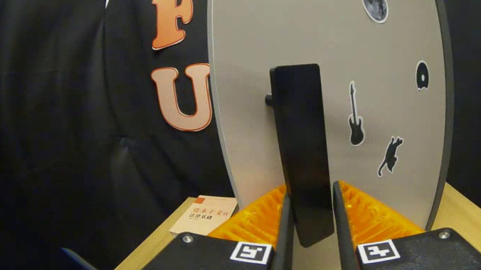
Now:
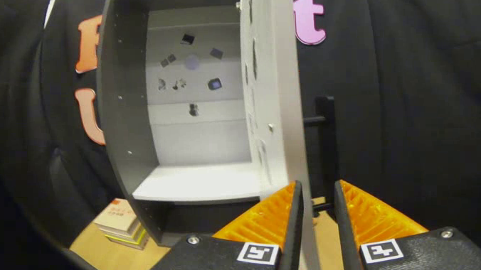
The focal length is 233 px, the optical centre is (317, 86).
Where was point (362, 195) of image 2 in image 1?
on the gripper
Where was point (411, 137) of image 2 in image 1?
out of view
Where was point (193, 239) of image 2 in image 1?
on the gripper
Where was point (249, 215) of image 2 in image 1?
on the gripper
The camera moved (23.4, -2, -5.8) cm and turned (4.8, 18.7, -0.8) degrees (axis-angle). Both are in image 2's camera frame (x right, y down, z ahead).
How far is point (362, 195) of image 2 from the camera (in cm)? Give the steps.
Match in image 1: it moves with the camera, so can't triangulate
Estimated depth ≈ 12.2 cm
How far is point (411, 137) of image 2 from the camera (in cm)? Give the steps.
Match in image 1: out of view, so can't triangulate
Estimated depth ≈ 109.6 cm
